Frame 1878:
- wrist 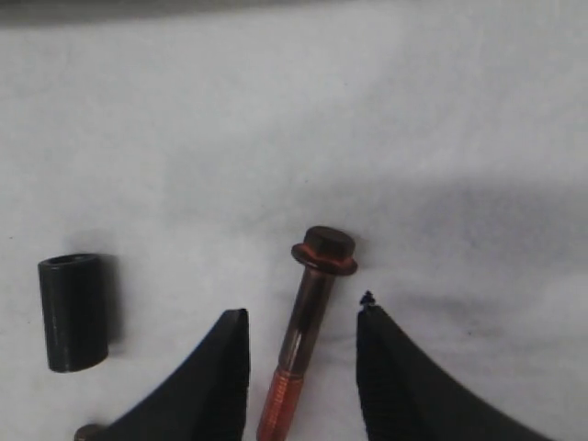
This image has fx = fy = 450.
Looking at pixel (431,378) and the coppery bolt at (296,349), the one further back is the coppery bolt at (296,349).
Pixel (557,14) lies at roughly 14.2cm from the camera.
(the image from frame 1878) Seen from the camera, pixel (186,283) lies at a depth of 15.8cm.
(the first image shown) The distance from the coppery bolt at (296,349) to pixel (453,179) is 7.4cm.
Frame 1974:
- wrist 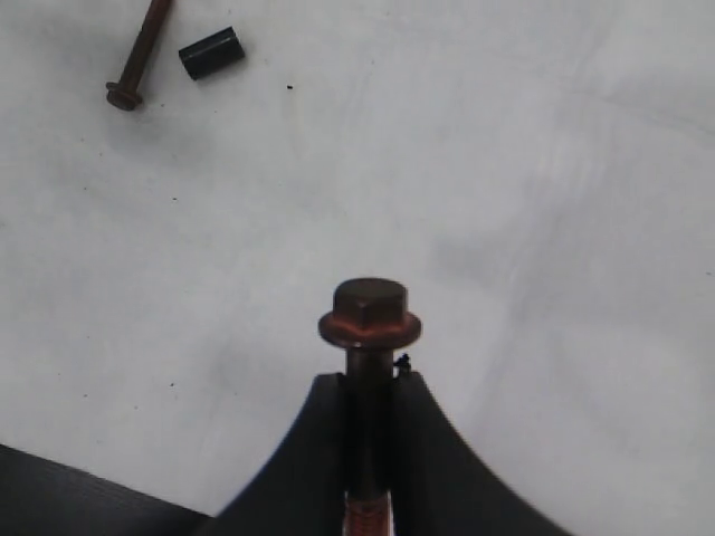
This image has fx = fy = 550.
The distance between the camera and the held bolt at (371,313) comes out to 9.7cm.
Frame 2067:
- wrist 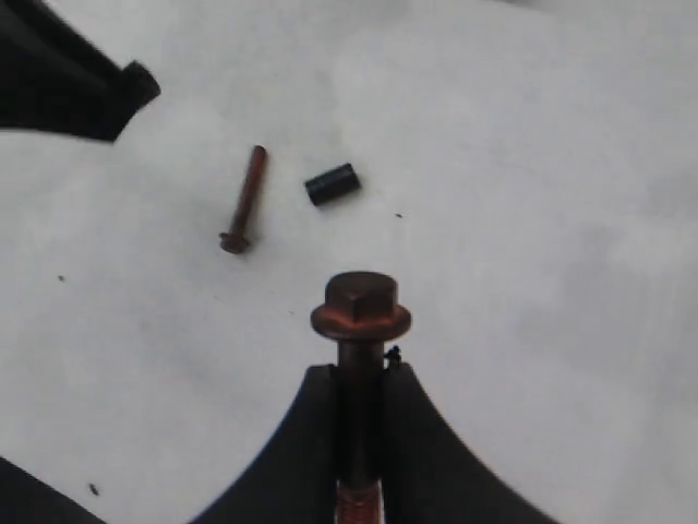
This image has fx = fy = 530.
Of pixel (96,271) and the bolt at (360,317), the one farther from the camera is pixel (96,271).
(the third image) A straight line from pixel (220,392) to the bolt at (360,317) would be 26.9cm long.
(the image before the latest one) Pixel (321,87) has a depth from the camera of 33.1cm.
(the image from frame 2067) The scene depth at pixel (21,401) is 35.7cm.
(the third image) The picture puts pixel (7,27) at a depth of 14.3cm.
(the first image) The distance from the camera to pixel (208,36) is 15.2cm.
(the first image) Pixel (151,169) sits 15.6cm from the camera.
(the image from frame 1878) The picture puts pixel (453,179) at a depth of 14.8cm.
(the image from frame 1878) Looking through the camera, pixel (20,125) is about 15.9cm away.
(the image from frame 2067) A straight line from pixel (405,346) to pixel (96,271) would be 21.5cm long.
